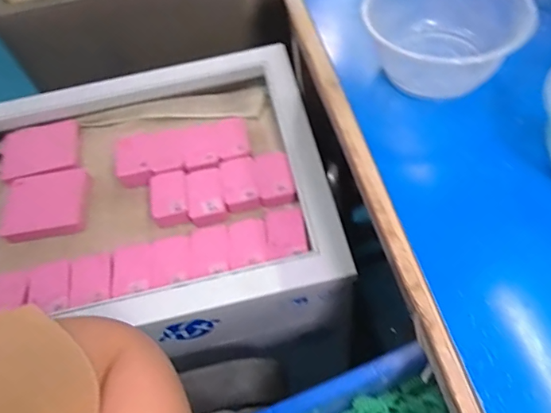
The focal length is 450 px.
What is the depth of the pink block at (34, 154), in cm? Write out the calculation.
Opposite edges: (1, 159), (78, 142)
Real size ≈ 11.7 cm
Size in pixels = √((78 − 1)² + (159 − 142)²) = 79 px
Distance from the camera = focal length × real size / size in pixels = 450 × 11.7 / 79 = 66.6 cm
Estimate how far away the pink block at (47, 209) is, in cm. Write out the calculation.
Opposite edges: (2, 212), (85, 198)
Real size ≈ 11.4 cm
Size in pixels = √((85 − 2)² + (212 − 198)²) = 84 px
Distance from the camera = focal length × real size / size in pixels = 450 × 11.4 / 84 = 61.1 cm
